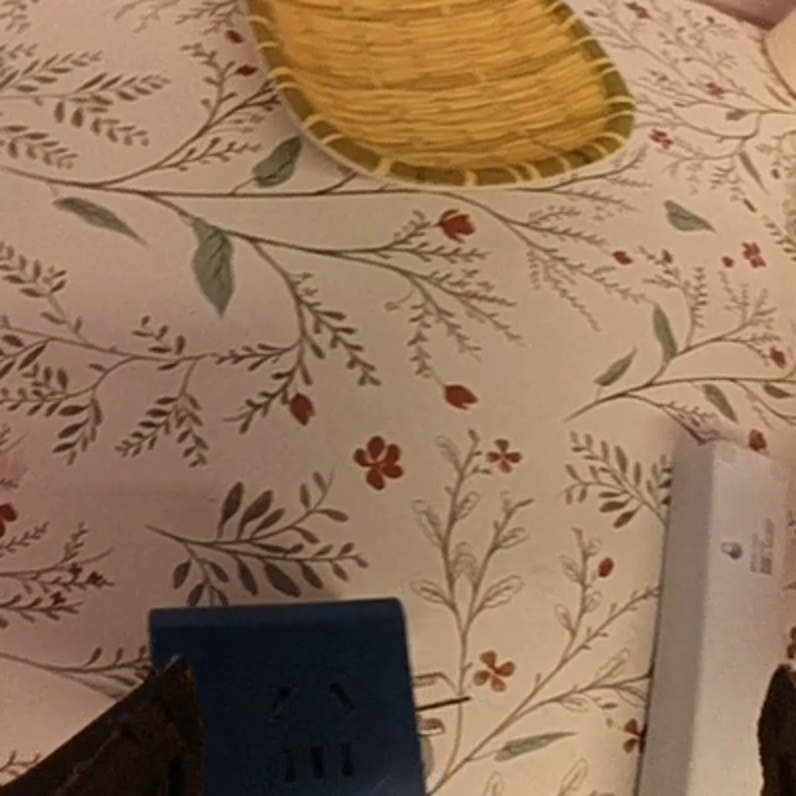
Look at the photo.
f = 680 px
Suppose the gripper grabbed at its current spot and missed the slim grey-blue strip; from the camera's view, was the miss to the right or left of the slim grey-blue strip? Left.
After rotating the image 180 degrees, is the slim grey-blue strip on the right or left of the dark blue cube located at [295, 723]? Left.
